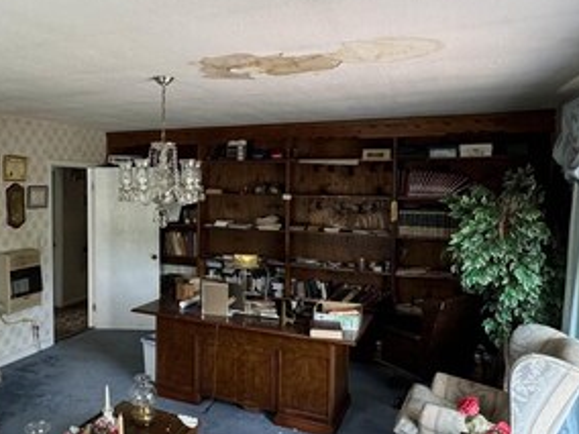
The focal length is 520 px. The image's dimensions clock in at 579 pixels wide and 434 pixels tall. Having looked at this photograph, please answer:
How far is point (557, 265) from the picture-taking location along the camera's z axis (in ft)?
14.8

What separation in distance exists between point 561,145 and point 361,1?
264 centimetres

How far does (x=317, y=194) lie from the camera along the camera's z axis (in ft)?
18.4

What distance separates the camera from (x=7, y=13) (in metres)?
1.59

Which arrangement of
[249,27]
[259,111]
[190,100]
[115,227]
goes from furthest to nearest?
1. [115,227]
2. [259,111]
3. [190,100]
4. [249,27]

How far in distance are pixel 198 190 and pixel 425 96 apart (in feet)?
5.55

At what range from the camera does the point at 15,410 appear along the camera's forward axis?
12.0 feet

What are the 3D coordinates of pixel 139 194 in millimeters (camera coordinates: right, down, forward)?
(-1052, -157, 3450)

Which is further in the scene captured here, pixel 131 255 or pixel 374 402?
pixel 131 255

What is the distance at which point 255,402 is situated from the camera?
13.3 feet

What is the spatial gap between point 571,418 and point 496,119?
7.75 feet

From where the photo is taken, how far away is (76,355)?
4.91 meters

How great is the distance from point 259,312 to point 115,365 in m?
1.68

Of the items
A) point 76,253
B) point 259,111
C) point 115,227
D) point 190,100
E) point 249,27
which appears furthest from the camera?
point 76,253

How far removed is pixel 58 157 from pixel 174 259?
184 cm

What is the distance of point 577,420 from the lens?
369 centimetres

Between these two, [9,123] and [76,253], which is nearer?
[9,123]

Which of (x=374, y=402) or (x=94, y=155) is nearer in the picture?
(x=374, y=402)

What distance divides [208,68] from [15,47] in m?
0.97

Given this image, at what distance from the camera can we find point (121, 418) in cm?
269

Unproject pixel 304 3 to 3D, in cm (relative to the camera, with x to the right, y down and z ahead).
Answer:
(3, -70, 175)

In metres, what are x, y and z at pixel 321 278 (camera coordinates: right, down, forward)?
(0.23, 0.62, 5.69)

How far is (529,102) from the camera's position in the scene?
4.49 metres
